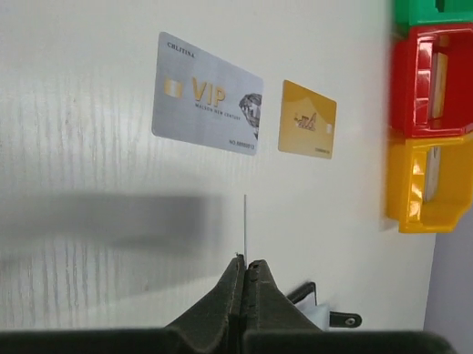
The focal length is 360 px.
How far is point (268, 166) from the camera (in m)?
0.267
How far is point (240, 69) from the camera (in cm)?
23.0
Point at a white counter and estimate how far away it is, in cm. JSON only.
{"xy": [75, 264], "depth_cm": 16.5}
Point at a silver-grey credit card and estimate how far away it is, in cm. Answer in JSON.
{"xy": [246, 219], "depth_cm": 25.7}
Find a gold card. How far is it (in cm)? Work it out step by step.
Position in the image: (308, 131)
Edges: (304, 155), (310, 90)
Size in the image = √((310 − 304)² + (155 − 90)²) = 65 px
Real size ≈ 5.3 cm
Distance = focal length × real size / size in the image = 360 × 5.3 / 65 = 29.4 cm
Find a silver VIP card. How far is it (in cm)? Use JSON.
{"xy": [207, 93], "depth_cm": 21.2}
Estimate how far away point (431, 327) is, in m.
0.781
